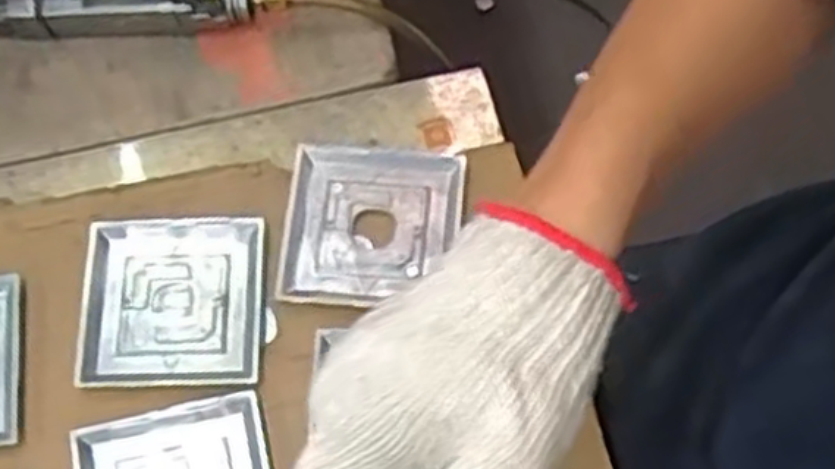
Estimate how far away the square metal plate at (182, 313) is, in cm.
52.0
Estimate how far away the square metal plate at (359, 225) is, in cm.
53.4
